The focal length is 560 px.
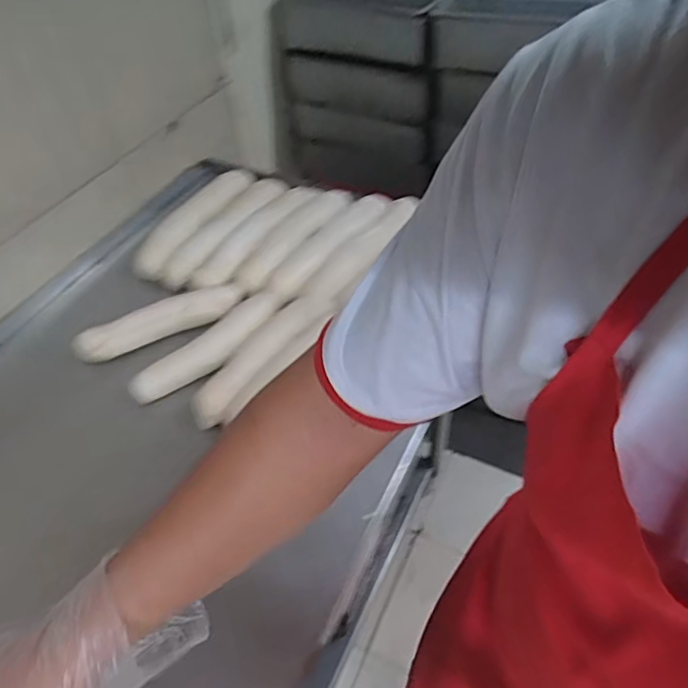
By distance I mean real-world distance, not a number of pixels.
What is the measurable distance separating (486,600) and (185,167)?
94.3cm

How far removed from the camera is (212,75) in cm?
107.4

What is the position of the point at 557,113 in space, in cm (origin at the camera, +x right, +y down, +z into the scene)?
(9.0, -9.7, 23.4)

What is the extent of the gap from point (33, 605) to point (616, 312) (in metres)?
0.951

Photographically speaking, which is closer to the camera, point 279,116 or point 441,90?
point 441,90

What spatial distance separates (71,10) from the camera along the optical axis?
81.9 centimetres

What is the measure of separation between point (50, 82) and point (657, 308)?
3.211 ft

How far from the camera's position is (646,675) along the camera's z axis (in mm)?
260

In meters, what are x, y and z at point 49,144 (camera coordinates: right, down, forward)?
(-0.473, -0.320, 0.895)

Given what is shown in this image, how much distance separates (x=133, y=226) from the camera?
1011 millimetres

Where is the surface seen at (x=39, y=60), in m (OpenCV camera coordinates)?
(-0.468, -0.437, 0.858)

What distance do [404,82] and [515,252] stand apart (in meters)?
0.962

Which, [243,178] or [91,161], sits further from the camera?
[243,178]

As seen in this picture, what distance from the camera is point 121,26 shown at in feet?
3.000

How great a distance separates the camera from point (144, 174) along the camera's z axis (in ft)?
3.382

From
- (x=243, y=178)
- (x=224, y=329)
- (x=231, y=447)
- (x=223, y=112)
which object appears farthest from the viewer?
(x=223, y=112)

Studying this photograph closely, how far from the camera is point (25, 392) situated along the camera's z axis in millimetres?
805

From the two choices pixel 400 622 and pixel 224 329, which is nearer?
pixel 224 329

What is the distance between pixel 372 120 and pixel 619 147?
1050 mm

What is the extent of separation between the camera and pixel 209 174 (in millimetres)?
1121

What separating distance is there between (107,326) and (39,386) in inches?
5.73

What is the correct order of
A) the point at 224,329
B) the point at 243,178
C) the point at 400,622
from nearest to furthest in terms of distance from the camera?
the point at 224,329
the point at 243,178
the point at 400,622

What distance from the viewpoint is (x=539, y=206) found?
0.812 feet
